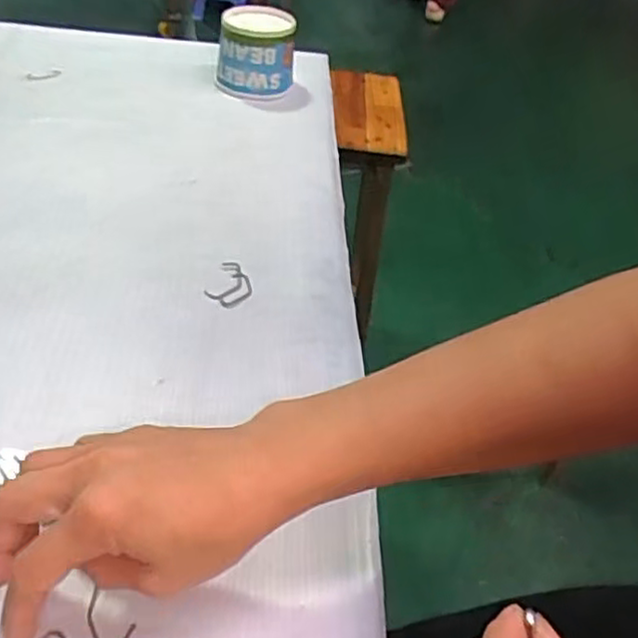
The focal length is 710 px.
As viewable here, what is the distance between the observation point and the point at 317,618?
0.35m

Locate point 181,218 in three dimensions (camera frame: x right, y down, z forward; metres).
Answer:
(-0.113, -0.082, 0.569)

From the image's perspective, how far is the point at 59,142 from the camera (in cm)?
64.2

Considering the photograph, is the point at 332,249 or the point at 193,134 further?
the point at 193,134

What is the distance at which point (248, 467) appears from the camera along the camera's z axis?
295 millimetres

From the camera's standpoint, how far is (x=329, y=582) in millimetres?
360

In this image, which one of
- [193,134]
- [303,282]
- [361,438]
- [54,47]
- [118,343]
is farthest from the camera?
[54,47]

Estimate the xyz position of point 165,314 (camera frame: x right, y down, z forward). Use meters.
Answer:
(-0.108, -0.003, 0.493)

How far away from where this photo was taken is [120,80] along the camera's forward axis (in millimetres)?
726

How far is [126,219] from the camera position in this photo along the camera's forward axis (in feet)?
1.84

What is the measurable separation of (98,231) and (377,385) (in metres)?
0.32

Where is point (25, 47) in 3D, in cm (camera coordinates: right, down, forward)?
(-33.9, -31.2, 78.0)

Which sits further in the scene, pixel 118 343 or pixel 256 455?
pixel 118 343

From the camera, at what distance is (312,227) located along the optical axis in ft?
1.92

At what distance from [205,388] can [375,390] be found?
159mm

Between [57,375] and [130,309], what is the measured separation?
0.244 ft

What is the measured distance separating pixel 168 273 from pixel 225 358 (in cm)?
9.8

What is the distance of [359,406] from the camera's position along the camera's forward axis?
31.3 cm

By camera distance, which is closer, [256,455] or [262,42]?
[256,455]

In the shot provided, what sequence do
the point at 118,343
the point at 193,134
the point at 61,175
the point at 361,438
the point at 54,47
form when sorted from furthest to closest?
the point at 54,47 → the point at 193,134 → the point at 61,175 → the point at 118,343 → the point at 361,438

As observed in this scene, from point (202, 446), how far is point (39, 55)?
0.64 m

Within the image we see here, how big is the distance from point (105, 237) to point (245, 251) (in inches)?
4.37

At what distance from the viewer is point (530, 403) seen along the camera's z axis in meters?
0.31
